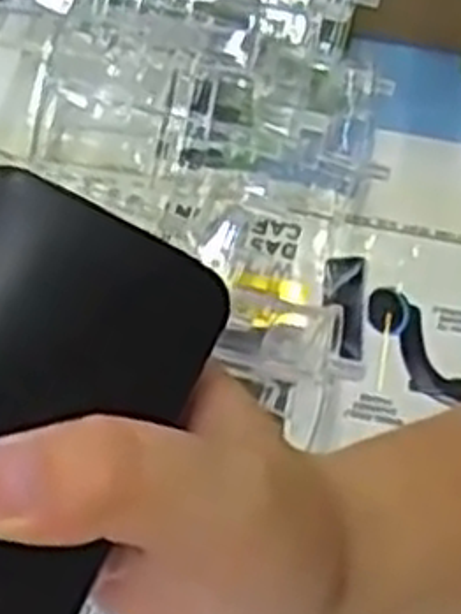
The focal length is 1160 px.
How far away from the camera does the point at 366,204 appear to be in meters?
0.459

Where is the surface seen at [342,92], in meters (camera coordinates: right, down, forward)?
(0.042, -0.081, 0.430)

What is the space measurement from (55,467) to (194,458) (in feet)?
0.093

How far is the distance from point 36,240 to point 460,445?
15.7cm

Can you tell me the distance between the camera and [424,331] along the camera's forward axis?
43.1cm

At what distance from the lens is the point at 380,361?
42.3cm

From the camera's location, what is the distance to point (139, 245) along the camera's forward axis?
0.216 meters

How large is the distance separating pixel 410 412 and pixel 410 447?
99 millimetres

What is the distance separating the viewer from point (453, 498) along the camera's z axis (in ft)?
0.951

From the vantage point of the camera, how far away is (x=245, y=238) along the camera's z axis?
17.45 inches

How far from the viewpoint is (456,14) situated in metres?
0.481

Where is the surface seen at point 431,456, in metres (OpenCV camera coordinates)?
(0.053, 0.039, 0.311)

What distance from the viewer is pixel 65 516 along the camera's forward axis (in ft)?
0.664

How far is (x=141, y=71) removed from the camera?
430 mm

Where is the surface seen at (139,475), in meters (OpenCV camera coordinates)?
(-0.015, 0.028, 0.204)
